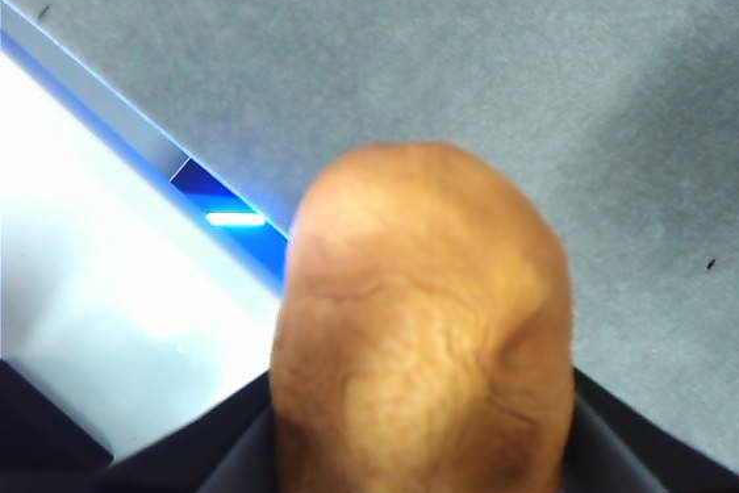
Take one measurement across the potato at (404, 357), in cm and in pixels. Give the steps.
Real size ≈ 5.0 cm
Edge pixels: (272, 357), (571, 357)
Size in pixels = 571 - 272 = 299 px
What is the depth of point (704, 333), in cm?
29.8
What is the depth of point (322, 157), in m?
0.297
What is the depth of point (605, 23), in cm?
27.9
